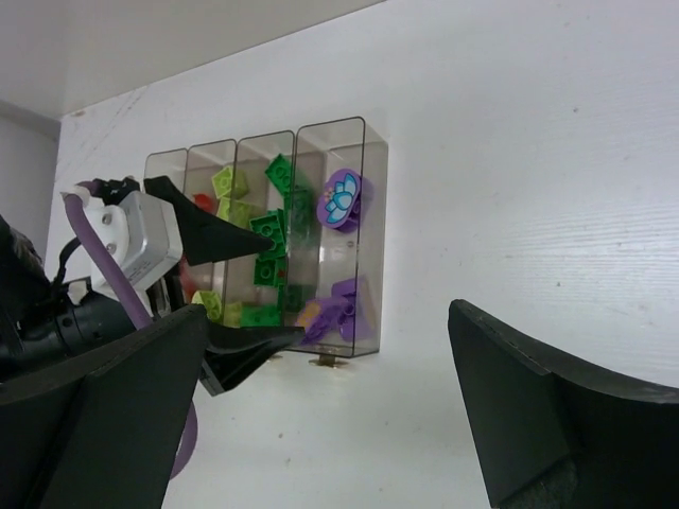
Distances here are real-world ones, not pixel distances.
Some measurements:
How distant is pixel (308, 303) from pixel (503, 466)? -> About 0.329 m apart.
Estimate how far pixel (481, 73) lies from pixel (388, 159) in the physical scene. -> Just about 0.121 m.
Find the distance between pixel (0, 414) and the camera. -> About 0.061 m.
